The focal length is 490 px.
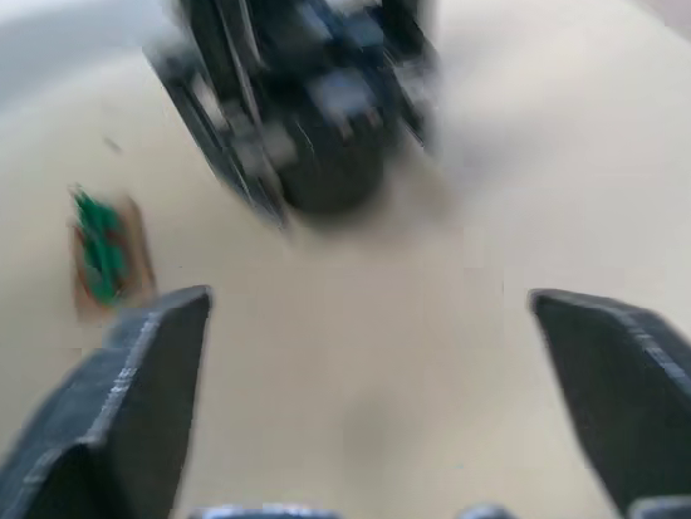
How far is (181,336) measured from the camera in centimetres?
8.2

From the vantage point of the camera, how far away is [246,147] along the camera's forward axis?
0.171m

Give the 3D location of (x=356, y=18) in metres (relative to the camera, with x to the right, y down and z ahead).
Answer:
(0.004, -0.083, 0.166)

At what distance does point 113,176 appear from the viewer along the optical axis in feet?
0.718

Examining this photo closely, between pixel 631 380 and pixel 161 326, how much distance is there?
71mm

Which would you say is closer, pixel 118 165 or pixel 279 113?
pixel 279 113

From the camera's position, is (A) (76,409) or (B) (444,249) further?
(B) (444,249)

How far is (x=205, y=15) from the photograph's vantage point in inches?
5.37

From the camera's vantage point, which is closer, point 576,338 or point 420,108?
point 576,338

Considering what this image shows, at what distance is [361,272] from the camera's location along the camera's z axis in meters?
0.192

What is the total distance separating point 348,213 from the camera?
203 millimetres

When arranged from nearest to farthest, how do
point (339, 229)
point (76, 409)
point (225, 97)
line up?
point (76, 409), point (225, 97), point (339, 229)

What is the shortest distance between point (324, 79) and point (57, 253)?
13.0cm

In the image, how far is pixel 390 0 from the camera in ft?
0.530

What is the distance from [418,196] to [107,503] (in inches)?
6.49

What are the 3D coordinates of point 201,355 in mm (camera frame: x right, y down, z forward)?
(-26, 17, 89)

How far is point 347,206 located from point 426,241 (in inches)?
1.37

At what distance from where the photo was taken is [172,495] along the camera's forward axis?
7.0cm

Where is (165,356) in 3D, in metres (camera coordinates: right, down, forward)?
(-0.027, 0.015, 0.075)

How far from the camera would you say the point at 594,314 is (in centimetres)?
8.3

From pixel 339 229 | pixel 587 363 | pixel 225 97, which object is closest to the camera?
pixel 587 363

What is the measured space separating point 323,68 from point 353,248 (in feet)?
0.226

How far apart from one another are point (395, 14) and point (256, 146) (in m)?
0.065
